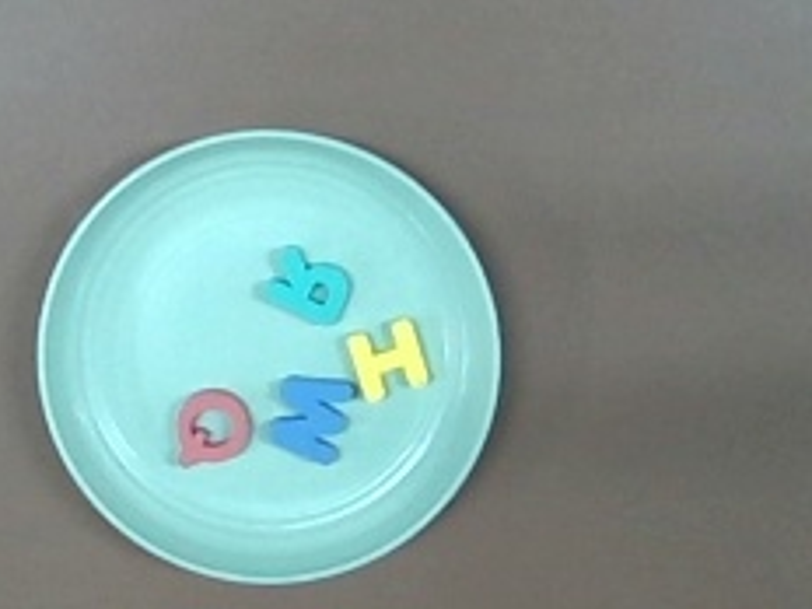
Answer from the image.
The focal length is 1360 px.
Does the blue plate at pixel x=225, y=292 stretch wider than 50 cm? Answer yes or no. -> No
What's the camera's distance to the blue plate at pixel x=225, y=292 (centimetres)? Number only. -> 60.3
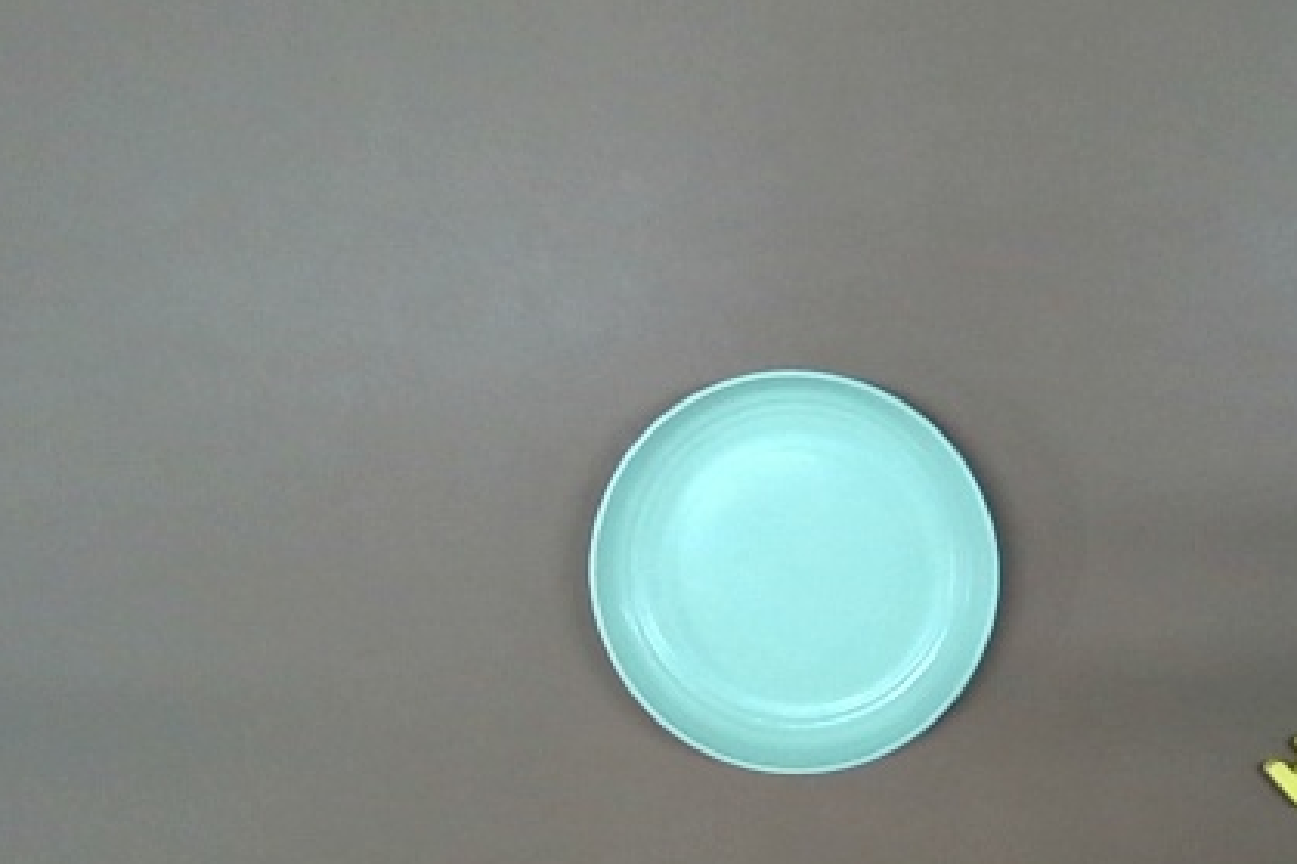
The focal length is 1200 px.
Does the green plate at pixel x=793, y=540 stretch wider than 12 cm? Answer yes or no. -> Yes
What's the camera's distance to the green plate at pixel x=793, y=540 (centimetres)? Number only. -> 60.3
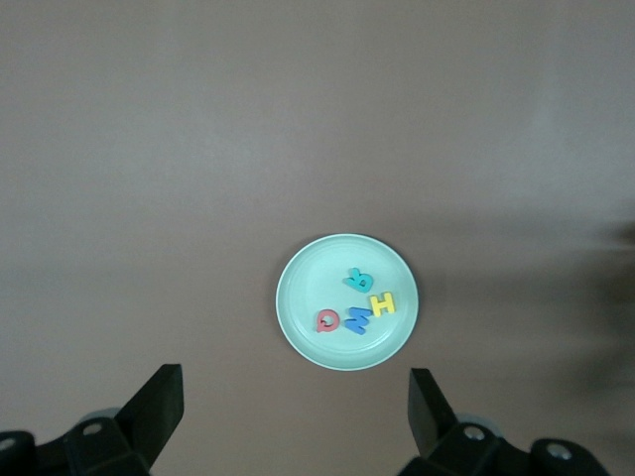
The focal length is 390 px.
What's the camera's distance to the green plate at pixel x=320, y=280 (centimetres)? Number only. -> 56.1
